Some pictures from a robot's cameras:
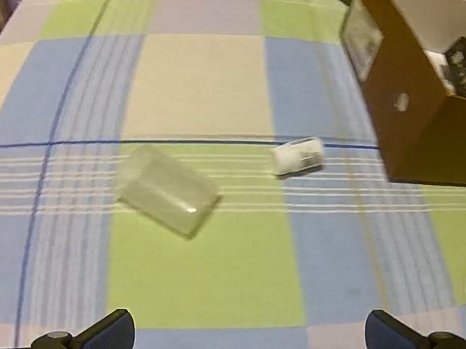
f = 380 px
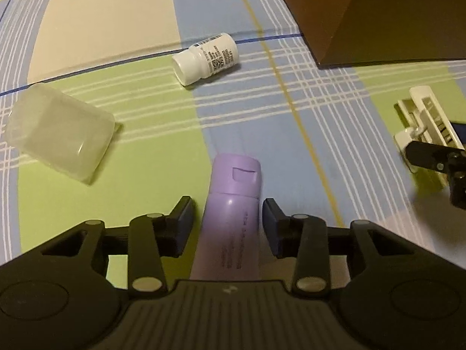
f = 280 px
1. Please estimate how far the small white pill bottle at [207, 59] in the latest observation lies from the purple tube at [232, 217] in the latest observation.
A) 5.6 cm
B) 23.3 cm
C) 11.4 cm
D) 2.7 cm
C
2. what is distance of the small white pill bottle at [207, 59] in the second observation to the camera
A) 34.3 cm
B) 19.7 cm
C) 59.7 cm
B
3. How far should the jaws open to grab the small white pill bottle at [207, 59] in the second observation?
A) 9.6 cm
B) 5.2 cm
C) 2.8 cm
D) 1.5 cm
C
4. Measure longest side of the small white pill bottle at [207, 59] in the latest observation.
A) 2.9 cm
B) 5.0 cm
B
